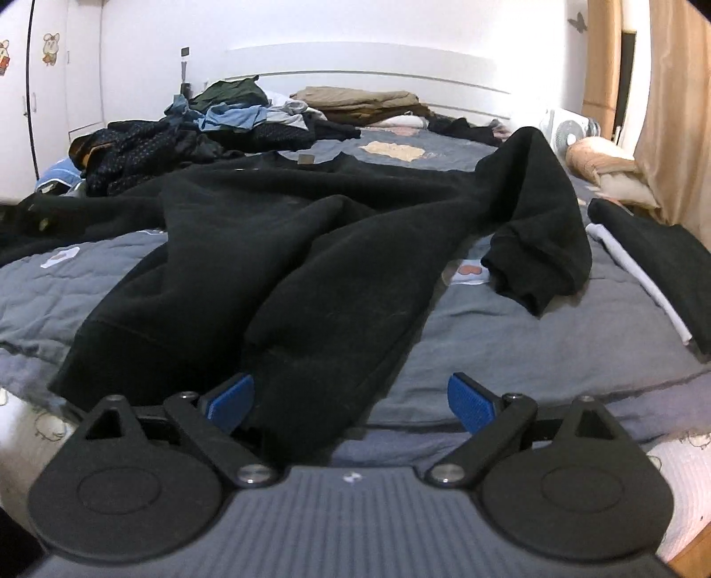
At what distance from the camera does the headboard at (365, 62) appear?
approximately 1.54 m

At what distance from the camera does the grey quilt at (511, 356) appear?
approximately 0.25 m

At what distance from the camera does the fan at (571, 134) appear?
approximately 1.41 m

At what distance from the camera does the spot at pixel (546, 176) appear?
approximately 0.34 m

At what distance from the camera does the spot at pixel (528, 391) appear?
approximately 0.22 m

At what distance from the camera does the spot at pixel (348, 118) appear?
approximately 1.41 m

